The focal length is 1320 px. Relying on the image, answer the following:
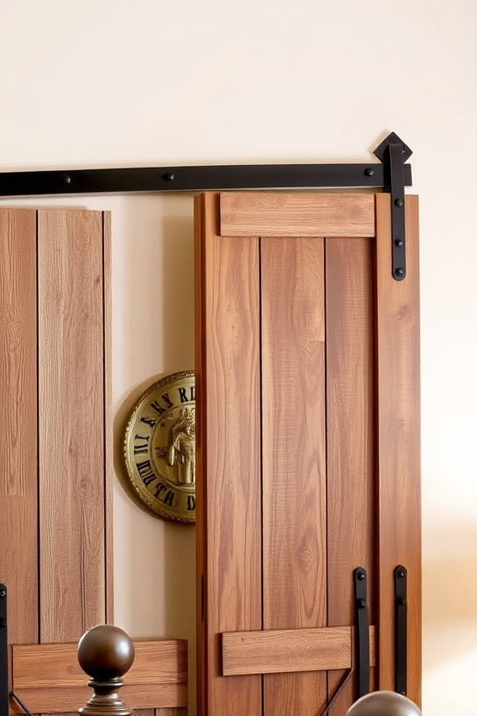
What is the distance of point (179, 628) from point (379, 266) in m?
1.33

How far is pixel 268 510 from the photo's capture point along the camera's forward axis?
410cm

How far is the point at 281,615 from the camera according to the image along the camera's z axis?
4083mm

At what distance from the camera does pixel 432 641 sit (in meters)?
4.43

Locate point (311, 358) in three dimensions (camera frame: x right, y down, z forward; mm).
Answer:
(230, 4, 4195)

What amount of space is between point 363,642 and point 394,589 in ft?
0.66

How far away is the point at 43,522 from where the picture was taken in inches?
158

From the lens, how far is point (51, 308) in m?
4.09

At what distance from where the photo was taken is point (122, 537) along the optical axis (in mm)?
4174

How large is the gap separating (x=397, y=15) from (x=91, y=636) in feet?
8.67

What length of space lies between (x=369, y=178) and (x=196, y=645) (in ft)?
5.32

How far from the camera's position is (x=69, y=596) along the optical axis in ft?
13.2

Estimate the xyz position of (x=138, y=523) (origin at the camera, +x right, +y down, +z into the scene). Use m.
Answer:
(-0.32, 0.53, 4.19)

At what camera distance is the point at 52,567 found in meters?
4.01

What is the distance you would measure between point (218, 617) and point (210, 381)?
0.73 m

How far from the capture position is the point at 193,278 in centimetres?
428

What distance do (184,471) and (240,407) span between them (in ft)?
0.98

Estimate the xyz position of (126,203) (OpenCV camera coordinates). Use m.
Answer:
(-0.36, -0.50, 4.30)
